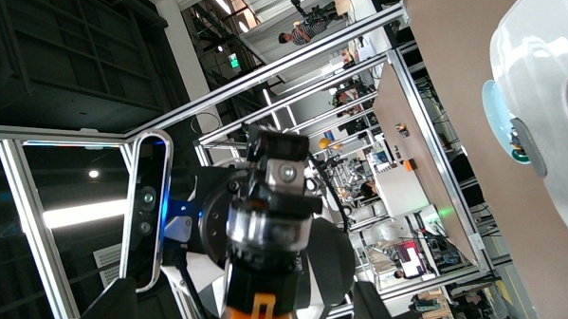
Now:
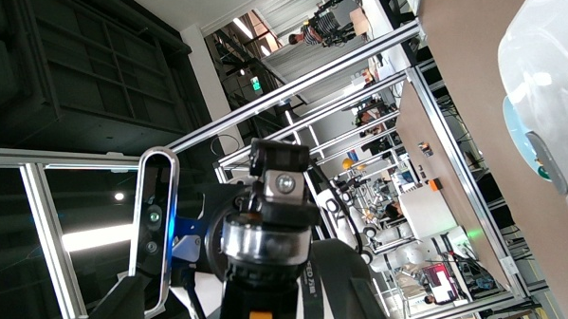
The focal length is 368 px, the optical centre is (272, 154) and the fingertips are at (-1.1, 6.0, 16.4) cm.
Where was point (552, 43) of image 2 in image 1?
[544, 36]
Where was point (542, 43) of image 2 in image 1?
[535, 36]
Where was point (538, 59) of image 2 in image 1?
[529, 51]
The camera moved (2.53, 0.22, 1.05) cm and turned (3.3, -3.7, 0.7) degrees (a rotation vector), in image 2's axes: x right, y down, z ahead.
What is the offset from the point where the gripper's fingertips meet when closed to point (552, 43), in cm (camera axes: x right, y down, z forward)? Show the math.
Match in image 1: (544, 36)
Lens distortion: small
Without the rotation = (544, 36) rotated by (-3.3, 3.7, -0.7) degrees = (576, 50)
Parallax in x = 576 - 552 = 24 px
Pixels from centre = 576 - 272 = 304 px
Depth = (focal length * move right - pixels from centre * move ahead) / parallax = (368 * 2.53 - 304 * 1.05) / 24 = (931.04 - 319.2) / 24 = 611.84 / 24 = 25.5 cm
Right of the camera: about 19.6 cm
Down from the camera: about -7.8 cm
Offset = (right, down, depth) - fingertips = (19.6, -7.8, 25.5) - (-1.1, 6.0, 16.4) = (20.7, -13.8, 9.1) cm
Would closing now pinch that exact spot? no
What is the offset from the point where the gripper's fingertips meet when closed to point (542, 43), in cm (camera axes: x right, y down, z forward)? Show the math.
Match in image 1: (535, 36)
Lens distortion: small
Without the rotation = (535, 36) rotated by (-3.3, 3.7, -0.7) degrees = (566, 50)
Parallax in x = 566 - 542 = 24 px
Pixels from centre = 566 - 272 = 294 px
Depth = (focal length * move right - pixels from centre * move ahead) / parallax = (368 * 2.53 - 294 * 1.05) / 24 = (931.04 - 308.7) / 24 = 622.34 / 24 = 25.9 cm
Right of the camera: about 19.3 cm
Down from the camera: about -7.9 cm
Offset = (right, down, depth) - fingertips = (19.3, -7.9, 25.9) - (-1.1, 6.0, 16.4) = (20.4, -13.9, 9.5) cm
Would closing now pinch that exact spot? no
